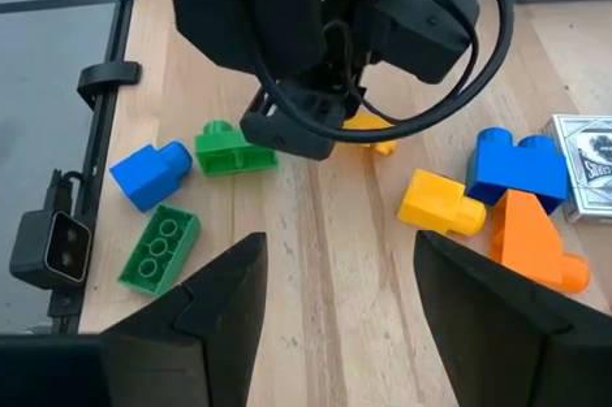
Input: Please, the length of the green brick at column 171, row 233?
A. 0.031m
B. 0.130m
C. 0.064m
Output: C. 0.064m
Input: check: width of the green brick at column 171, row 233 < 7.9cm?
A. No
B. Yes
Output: B. Yes
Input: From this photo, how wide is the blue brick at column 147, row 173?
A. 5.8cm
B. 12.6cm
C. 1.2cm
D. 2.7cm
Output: A. 5.8cm
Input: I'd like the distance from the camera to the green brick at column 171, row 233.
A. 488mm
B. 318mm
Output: B. 318mm
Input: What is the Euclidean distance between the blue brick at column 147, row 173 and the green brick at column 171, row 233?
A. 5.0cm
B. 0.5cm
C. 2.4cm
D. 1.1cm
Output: A. 5.0cm
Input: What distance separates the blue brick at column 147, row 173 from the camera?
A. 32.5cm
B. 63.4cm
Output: A. 32.5cm
